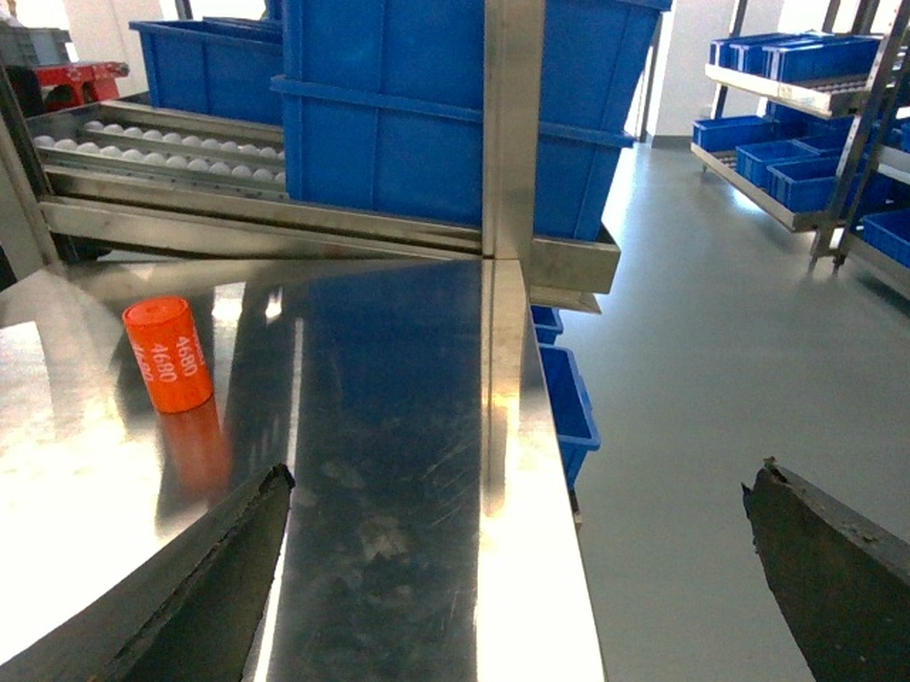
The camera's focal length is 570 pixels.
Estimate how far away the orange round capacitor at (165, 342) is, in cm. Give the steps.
Physical size ≈ 9.1 cm
Edges: (152, 299), (185, 409)
Apparent size = √((185 − 152)² + (409 − 299)²) = 115 px
Distance from the camera = focal length × physical size ÷ apparent size = 570 × 9.1 ÷ 115 = 45.1 cm
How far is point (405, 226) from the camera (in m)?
0.782
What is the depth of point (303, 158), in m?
0.791
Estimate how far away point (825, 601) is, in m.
0.081
